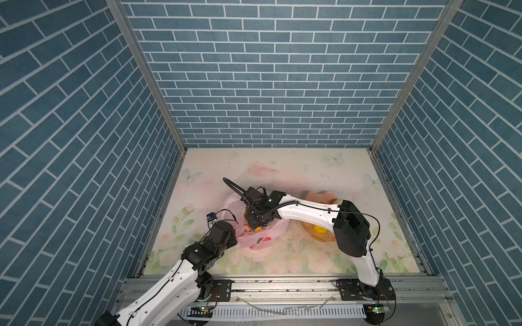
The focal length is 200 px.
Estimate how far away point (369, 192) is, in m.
1.049
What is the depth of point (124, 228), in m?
0.771
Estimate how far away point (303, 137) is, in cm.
121.2
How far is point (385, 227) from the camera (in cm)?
94.3
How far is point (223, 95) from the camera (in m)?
0.997
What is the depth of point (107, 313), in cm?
43.1
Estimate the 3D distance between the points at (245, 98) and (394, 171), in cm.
88.4
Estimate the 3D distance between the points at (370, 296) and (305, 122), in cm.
82.8
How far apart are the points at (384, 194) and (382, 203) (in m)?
0.059
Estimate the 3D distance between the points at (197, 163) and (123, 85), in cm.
51.4
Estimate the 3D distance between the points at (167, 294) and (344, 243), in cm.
45.4
